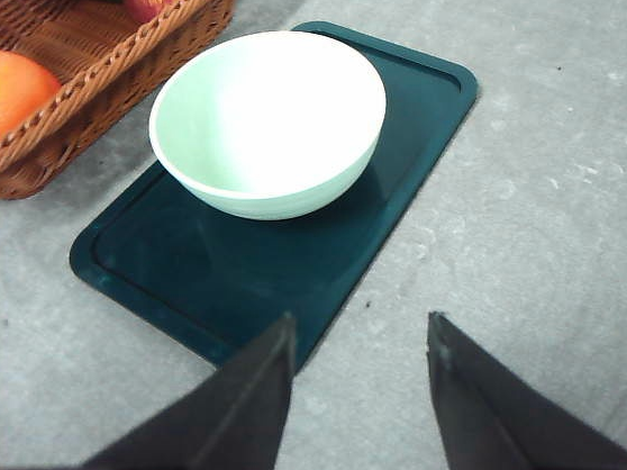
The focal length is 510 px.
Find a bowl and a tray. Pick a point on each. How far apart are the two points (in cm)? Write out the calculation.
Bowl: at (265, 125), depth ≈ 33.9 cm
Tray: at (210, 277), depth ≈ 29.6 cm
Difference in the image plane ≈ 9.8 cm
Depth difference = 33.9 − 29.6 = 4.3 cm
Distance = √(difference in the image plane² + depth difference²) = √(9.8² + 4.3²) = 10.7 cm
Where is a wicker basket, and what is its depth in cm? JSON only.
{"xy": [108, 61], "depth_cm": 32.0}
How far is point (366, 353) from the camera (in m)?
0.270
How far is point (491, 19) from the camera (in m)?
0.426
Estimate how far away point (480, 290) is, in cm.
28.7
